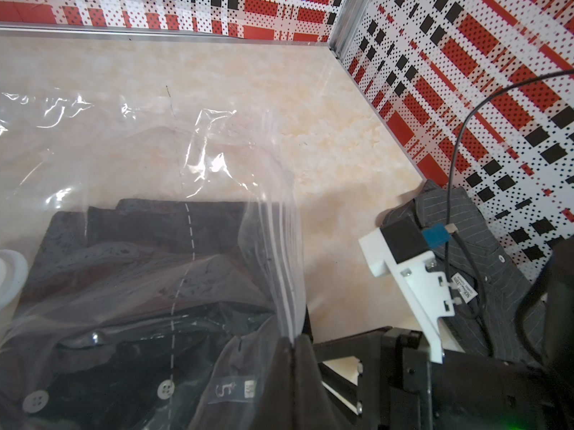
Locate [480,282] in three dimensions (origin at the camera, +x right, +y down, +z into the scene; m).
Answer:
(0.266, 0.087, 0.328)

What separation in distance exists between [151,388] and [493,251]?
0.475 m

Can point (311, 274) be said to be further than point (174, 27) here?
No

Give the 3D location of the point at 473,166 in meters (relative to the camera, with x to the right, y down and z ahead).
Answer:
(0.333, -0.081, 0.425)

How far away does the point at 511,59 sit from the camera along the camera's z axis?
0.346m

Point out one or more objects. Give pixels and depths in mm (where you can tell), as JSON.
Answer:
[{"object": "shirt", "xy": [152, 238], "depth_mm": 234}, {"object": "tabletop", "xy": [334, 156], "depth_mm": 387}, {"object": "bag", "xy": [93, 149]}]

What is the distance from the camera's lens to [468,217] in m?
0.384

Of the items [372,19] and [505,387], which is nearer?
[505,387]

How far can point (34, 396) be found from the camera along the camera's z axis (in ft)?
0.517

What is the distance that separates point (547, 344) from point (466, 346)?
0.205 metres

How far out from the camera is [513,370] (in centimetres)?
13.3

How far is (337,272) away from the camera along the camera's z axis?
297 mm

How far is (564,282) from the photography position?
0.100 m

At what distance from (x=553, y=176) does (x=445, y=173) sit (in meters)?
0.150

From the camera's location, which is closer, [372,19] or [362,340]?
[362,340]

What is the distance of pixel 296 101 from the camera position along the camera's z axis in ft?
1.376

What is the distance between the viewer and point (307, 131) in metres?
0.393

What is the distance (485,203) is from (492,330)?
0.226 m
